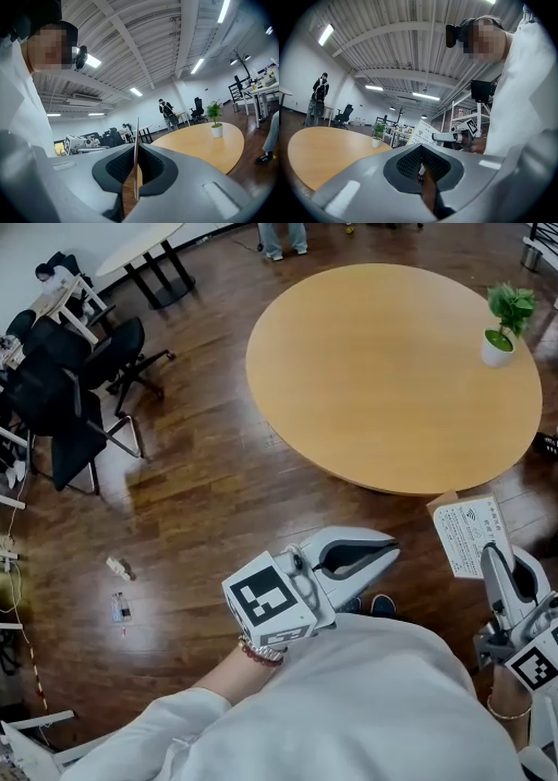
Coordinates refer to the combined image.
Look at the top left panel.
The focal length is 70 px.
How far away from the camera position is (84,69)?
1503 millimetres

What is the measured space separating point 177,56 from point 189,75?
2121mm

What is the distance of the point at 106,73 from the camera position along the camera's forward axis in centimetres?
211.6

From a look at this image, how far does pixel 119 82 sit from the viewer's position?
2954 millimetres

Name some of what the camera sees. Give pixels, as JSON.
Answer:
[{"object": "card stand", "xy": [136, 146]}]

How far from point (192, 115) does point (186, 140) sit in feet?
10.70

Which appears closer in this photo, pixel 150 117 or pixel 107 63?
pixel 107 63

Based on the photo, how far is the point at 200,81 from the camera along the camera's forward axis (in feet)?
11.21

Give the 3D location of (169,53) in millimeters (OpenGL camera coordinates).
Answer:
(1162, 2233, -2054)

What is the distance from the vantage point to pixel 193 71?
2.66m

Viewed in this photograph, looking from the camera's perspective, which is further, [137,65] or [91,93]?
[91,93]

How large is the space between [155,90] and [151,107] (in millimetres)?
1131

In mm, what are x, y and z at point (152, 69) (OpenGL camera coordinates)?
(623, 1929, -2872)

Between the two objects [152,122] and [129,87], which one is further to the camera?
[152,122]

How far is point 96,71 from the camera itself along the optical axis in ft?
6.08

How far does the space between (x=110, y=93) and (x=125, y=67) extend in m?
1.95

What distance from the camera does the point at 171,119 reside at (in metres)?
2.48

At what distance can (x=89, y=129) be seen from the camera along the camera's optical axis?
4.52 m
